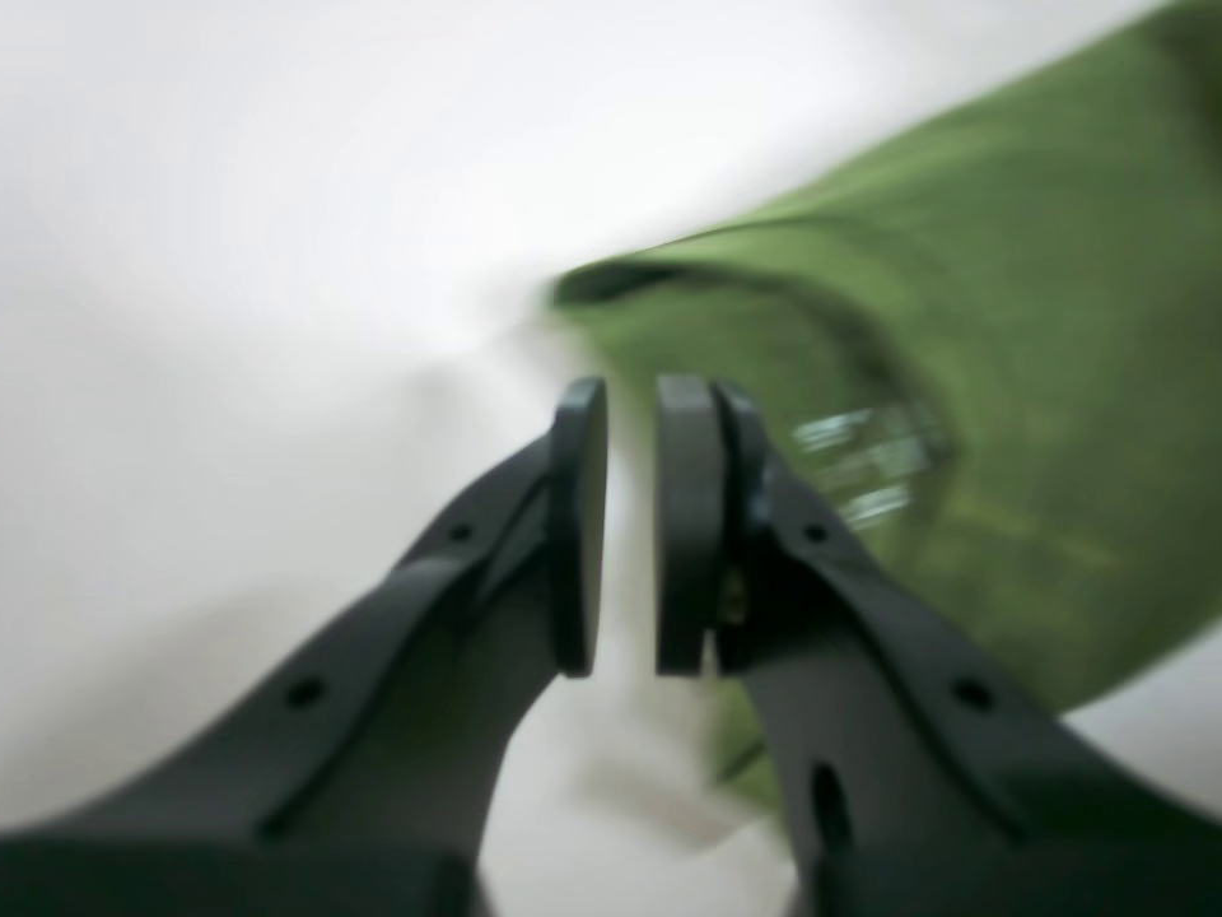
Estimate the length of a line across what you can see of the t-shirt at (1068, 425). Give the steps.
True size ≈ 17.7 cm
Edge pixels: (932, 120), (1170, 651)
Apparent size = √((1170 - 932)² + (651 - 120)²) = 582 px
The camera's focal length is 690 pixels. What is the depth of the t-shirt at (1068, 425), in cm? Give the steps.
Depth = focal length × true size / apparent size = 690 × 17.7 / 582 = 21.0 cm
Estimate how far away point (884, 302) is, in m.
0.21
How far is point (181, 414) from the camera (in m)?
0.25
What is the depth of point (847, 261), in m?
0.21
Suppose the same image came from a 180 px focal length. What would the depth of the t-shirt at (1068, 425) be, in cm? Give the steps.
Depth = focal length × true size / apparent size = 180 × 17.7 / 582 = 5.5 cm
